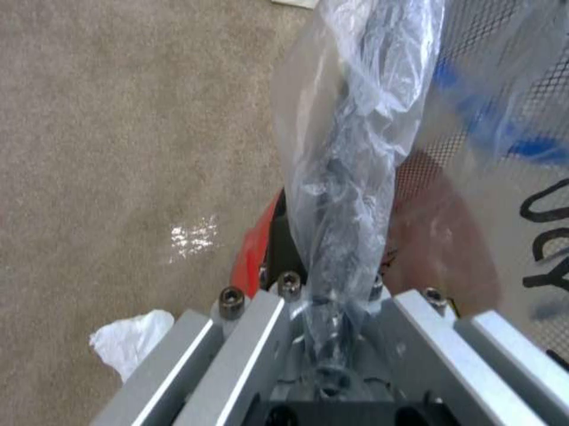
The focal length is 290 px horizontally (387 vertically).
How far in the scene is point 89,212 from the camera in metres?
0.41

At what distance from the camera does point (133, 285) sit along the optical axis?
39.7cm

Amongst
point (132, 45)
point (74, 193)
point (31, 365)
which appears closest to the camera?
point (31, 365)

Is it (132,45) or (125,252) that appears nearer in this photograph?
(125,252)

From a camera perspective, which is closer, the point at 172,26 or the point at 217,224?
the point at 217,224

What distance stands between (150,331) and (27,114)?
302mm

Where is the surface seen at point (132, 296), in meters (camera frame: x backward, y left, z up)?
(-0.393, 0.203, -0.085)

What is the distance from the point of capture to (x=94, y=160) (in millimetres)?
426

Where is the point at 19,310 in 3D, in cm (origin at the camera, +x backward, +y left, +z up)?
(-35.2, 31.8, -8.9)

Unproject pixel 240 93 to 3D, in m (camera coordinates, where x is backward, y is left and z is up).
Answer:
(-0.539, 0.078, 0.166)

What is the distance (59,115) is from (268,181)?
32.3cm

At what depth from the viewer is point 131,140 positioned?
1.478 ft

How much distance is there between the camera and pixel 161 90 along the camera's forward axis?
1.604 ft

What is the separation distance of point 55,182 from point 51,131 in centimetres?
6.2

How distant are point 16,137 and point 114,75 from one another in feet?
0.48

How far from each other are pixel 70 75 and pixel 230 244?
31.8 centimetres

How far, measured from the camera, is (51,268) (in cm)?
37.3

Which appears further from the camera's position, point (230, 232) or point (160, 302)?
point (230, 232)

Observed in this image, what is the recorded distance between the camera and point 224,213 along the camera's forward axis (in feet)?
1.53

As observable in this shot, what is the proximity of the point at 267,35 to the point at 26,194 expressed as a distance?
1.490 ft

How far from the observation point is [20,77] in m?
0.43

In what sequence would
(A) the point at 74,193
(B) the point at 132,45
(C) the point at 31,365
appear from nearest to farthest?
1. (C) the point at 31,365
2. (A) the point at 74,193
3. (B) the point at 132,45

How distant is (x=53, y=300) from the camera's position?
0.36 meters
